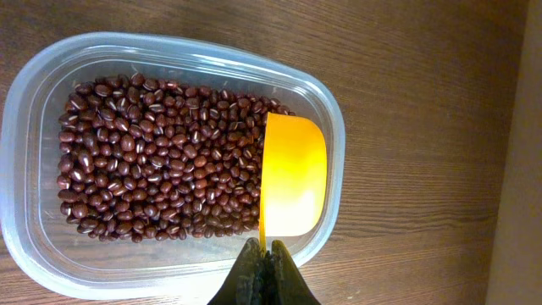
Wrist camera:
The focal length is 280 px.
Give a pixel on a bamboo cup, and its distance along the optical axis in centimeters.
No bamboo cup in this image.
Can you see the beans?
Yes.
